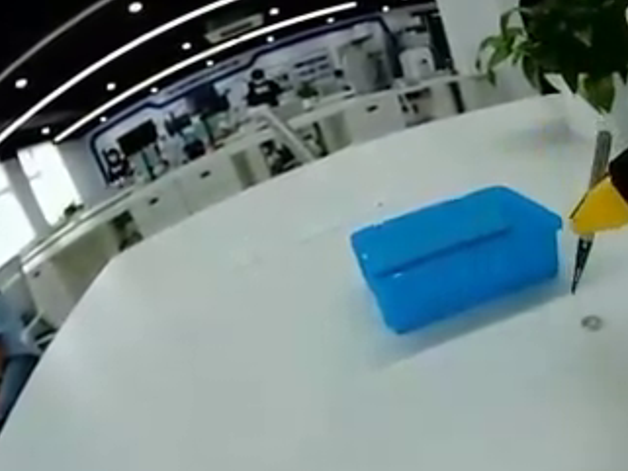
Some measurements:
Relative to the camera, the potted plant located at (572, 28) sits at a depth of 513 millimetres.
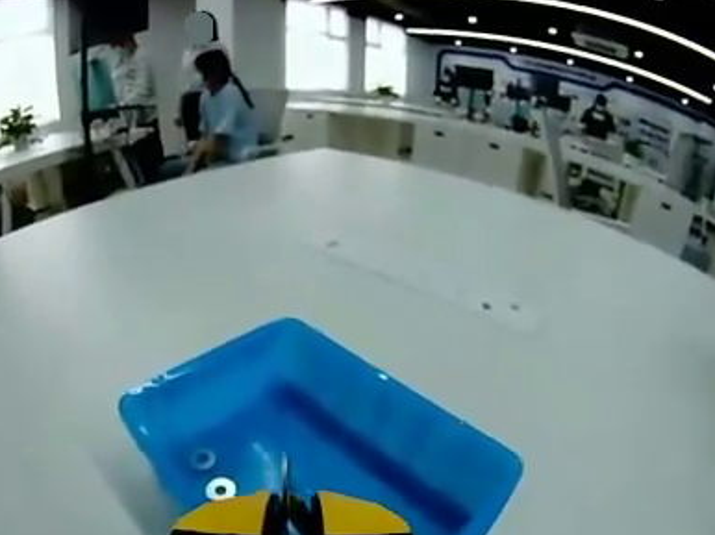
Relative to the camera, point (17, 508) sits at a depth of 128 millimetres.
